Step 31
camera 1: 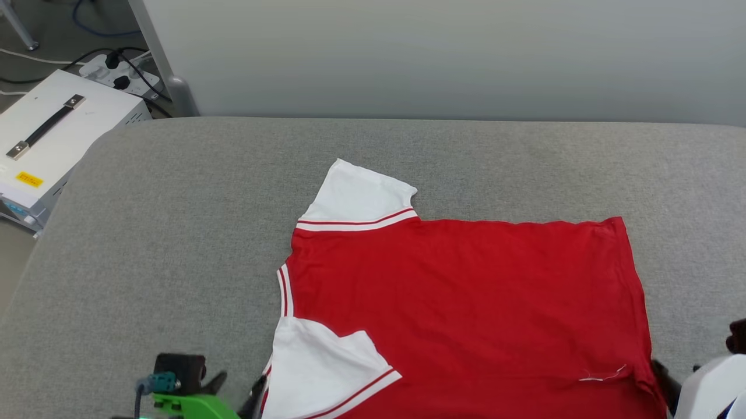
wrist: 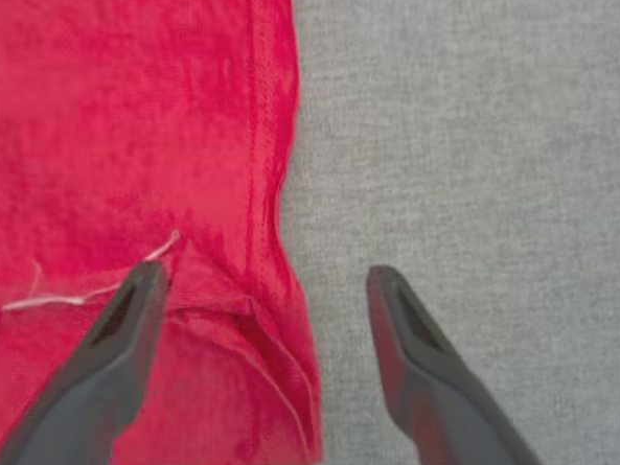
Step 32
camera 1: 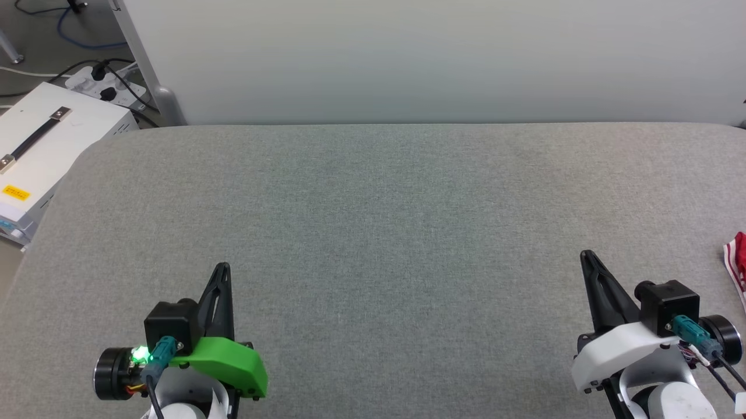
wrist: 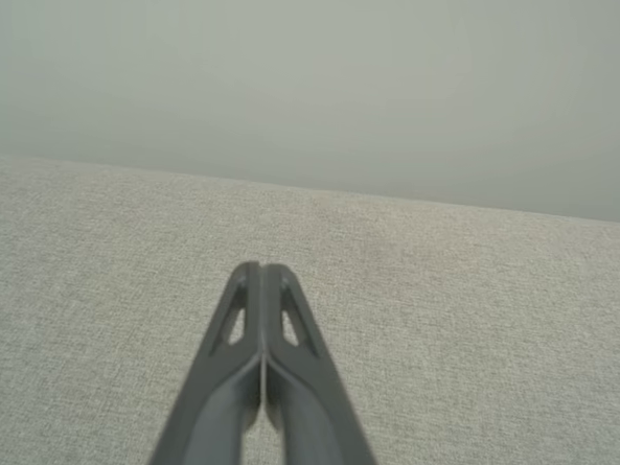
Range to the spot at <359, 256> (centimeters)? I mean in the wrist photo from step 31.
15.7 cm
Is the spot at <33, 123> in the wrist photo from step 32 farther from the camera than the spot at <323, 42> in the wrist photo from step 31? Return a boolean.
true
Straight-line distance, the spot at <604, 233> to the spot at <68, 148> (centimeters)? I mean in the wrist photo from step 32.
56.8 cm
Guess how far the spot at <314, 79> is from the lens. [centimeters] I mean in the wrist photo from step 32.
52.2 cm
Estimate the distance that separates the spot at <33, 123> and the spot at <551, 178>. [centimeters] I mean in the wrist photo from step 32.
59.4 cm
